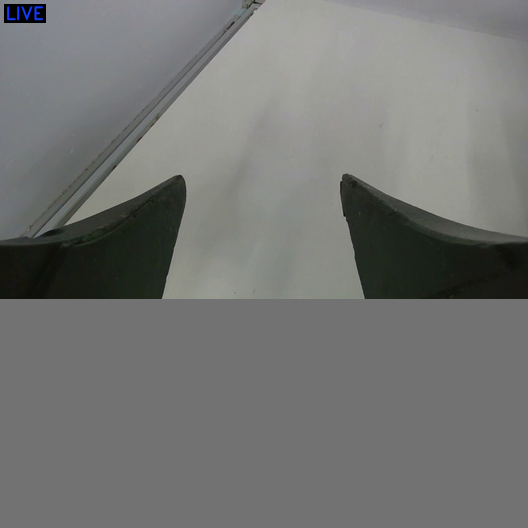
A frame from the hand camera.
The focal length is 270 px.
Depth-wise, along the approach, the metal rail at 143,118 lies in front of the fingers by 17 centimetres.
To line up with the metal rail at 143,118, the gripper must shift left.
